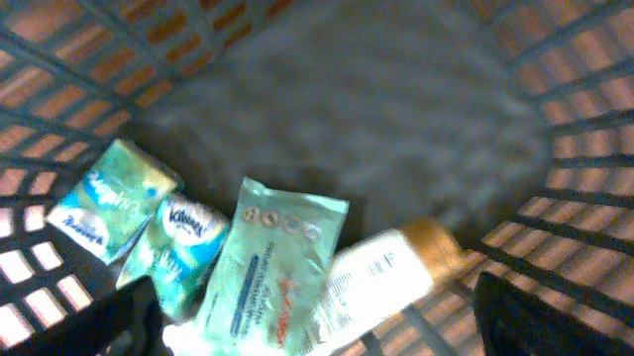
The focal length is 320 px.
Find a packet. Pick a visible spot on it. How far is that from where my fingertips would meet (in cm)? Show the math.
Where the fingertips would meet: at (315, 292), depth ≈ 9.5 cm
Packet: at (100, 214), depth ≈ 21.6 cm
Forward = object depth - fingertip depth = 21.6 - 9.5 = 12.1 cm
Right of the fingertips ≈ -14.7 cm
Down from the fingertips ≈ -1.0 cm
Straight-line distance = √(forward² + right² + down²) = √(12.1² + (-14.7)² + (-1.0)²) = 19.1 cm
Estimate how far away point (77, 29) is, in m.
0.147
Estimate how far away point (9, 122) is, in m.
0.166
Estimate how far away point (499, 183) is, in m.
0.266
